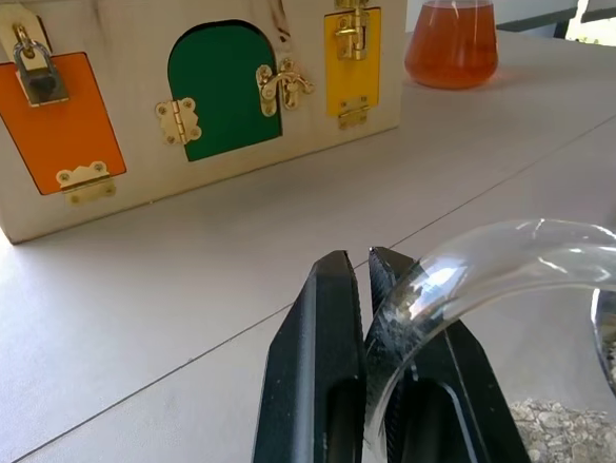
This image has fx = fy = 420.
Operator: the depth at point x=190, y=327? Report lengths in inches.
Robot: Its depth is about 7.3 in.
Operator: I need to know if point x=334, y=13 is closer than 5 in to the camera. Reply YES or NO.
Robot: NO
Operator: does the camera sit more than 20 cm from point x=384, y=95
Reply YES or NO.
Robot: YES
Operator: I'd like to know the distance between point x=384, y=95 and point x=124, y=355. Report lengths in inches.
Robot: Estimated: 9.9 in.
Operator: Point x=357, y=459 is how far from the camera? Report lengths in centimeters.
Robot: Around 6.2 cm.
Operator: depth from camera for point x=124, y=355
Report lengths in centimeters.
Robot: Looks like 17.5 cm.
